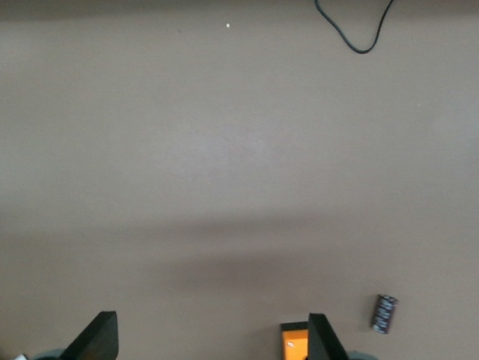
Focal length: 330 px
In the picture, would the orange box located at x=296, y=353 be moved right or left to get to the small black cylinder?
right

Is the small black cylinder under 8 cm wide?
yes

